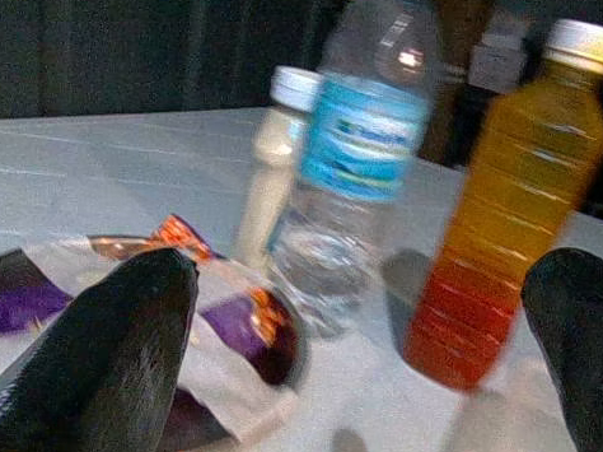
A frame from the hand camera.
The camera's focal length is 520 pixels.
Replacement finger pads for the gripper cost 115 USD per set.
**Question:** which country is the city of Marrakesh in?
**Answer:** Marrakesh is in Morocco.

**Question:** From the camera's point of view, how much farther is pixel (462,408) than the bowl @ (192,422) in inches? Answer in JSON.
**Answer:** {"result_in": 2.9}

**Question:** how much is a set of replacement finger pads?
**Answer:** 115 USD

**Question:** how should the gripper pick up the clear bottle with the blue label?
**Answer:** Grip it gently around the middle and keep it upright, since thin plastic can crush easily.

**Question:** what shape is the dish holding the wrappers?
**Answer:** It looks round, with a curved rim.

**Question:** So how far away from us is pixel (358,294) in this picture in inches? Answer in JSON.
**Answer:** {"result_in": 11.4}

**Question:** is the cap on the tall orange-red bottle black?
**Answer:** no, it's white

